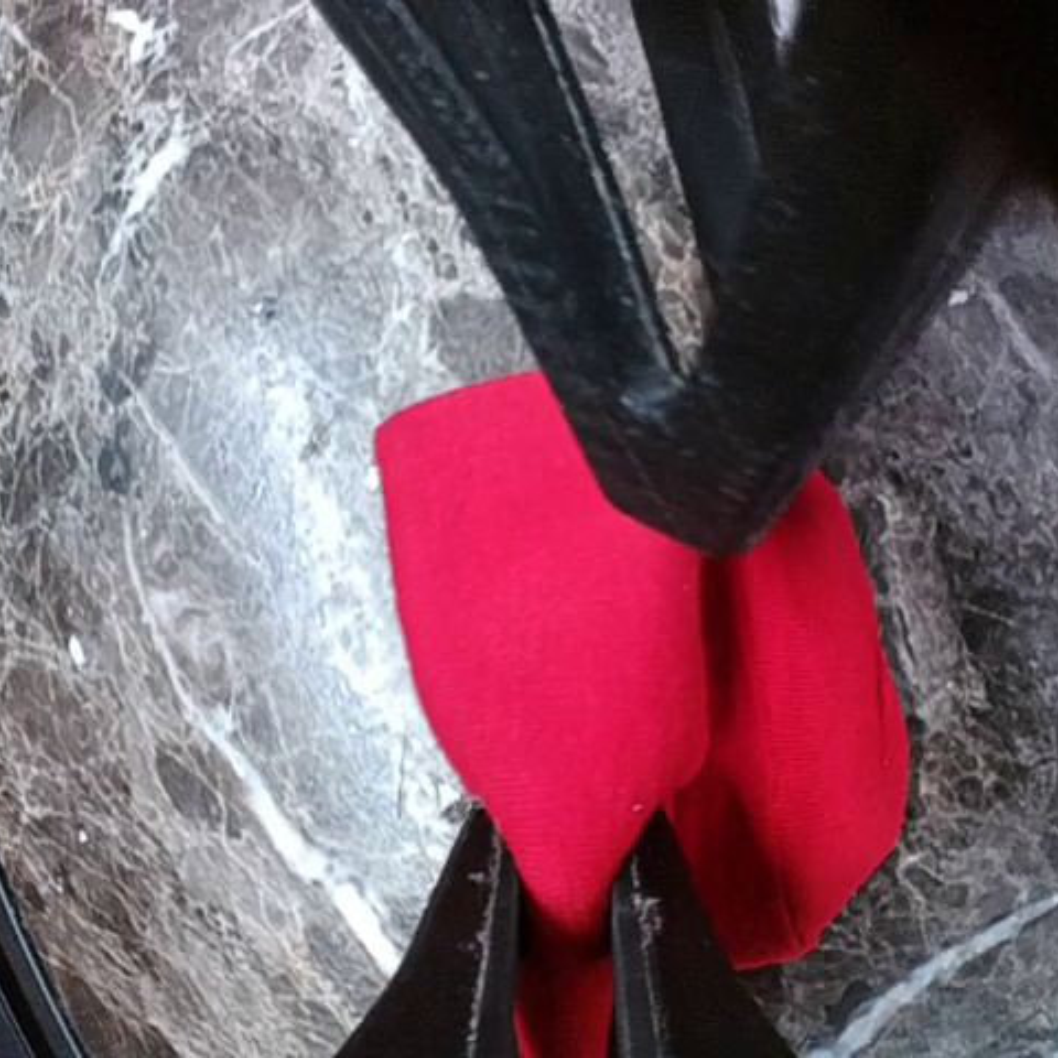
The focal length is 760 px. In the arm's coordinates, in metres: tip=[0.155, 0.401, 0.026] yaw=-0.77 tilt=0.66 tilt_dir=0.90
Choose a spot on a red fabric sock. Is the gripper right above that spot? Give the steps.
Red fabric sock: pixel (609, 673)
Going straight down, the gripper lands at: (565, 799)
Error right in the picture ≈ 0.004 m
Error up in the picture ≈ 0.015 m
Picture right, in the arm's axes = (cos(yaw), sin(yaw)) = (cos(-0.77), sin(-0.77)) = (0.718, -0.696)
Picture up, in the arm's axes = (-sin(yaw), cos(yaw)) = (0.696, 0.718)
Move = error right × picture right + error up × picture up = 0.004 × (0.718, -0.696) + 0.015 × (0.696, 0.718) = (0.013, 0.008) m
Goal = tip + move = (0.155, 0.401) + (0.013, 0.008) = (0.168, 0.409) m
Distance to move = √(0.013² + 0.008²) = 0.015 m
Lined up (within 0.02 m)? 0.015 < 0.02, so yes
